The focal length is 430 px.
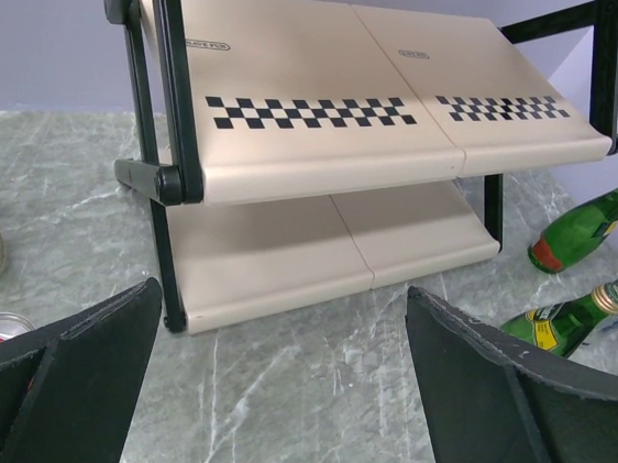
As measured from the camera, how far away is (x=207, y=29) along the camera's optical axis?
38.0 centimetres

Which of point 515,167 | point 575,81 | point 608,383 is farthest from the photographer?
point 575,81

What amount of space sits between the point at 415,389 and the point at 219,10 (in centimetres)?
44.3

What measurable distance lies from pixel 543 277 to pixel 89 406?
2.308 ft

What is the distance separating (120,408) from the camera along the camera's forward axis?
0.381ft

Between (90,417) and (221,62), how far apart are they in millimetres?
319

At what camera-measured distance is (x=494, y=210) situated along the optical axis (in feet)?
2.104

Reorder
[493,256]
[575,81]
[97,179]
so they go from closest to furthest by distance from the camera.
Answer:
[97,179], [493,256], [575,81]

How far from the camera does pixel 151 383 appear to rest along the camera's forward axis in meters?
0.404

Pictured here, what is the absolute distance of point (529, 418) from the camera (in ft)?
0.229

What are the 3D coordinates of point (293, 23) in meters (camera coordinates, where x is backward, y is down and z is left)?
(-0.427, -0.205, 0.016)

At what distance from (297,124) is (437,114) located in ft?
0.490

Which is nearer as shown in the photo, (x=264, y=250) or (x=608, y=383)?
(x=608, y=383)

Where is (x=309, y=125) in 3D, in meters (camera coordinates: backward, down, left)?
(-0.342, -0.083, 0.000)

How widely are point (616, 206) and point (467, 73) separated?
29.2 cm

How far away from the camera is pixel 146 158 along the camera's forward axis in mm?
323

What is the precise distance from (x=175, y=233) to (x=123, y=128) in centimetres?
21.3

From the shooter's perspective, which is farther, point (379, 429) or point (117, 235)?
point (117, 235)

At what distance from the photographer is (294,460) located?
40.1 cm

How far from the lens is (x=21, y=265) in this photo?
17.12 inches

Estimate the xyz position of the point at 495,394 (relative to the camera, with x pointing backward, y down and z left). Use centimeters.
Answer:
(-8.2, 3.1, -3.6)

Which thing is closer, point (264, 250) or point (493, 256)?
point (264, 250)

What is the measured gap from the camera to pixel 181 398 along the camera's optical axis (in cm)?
40.5
